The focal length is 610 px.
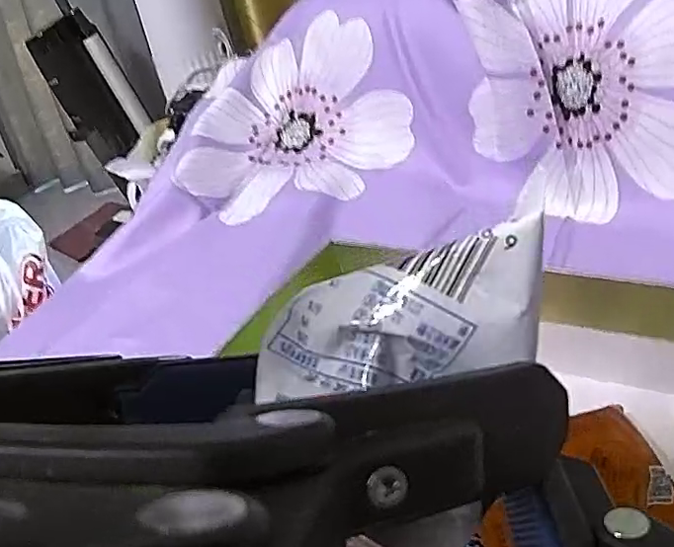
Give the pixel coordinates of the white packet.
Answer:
(417, 321)

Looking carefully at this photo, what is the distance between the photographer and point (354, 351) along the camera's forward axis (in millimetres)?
97

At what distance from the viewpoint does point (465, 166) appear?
0.523 meters

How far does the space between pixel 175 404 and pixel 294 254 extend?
33.5 centimetres

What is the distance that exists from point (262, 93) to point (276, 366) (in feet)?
1.881

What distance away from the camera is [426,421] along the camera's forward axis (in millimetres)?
75

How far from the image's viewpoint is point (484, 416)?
79 mm

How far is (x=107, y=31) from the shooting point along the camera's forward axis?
1455mm

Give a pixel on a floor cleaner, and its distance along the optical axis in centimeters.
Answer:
(82, 82), 122.8 centimeters

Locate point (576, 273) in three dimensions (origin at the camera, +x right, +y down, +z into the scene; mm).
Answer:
(110, 1, 265)

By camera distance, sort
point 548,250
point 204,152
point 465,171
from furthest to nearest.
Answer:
point 204,152
point 465,171
point 548,250

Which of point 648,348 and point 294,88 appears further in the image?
point 294,88

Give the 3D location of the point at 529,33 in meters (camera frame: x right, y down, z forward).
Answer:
(0.148, -0.188, 0.430)

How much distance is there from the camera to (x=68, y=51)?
1.185 metres

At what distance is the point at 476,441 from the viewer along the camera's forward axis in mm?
72

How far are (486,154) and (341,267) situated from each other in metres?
0.225

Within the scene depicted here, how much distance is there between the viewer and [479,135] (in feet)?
1.652

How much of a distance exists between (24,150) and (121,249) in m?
1.959

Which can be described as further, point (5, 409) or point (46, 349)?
point (46, 349)
